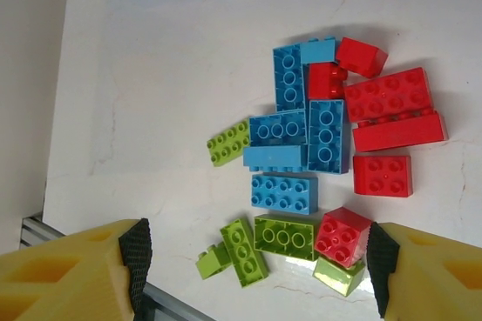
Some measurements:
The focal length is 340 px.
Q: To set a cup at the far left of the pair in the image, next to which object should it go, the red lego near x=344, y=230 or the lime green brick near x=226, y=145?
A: the lime green brick
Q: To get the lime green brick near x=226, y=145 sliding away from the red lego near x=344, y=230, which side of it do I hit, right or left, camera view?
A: right
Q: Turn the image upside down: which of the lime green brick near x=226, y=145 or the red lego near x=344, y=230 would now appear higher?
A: the red lego
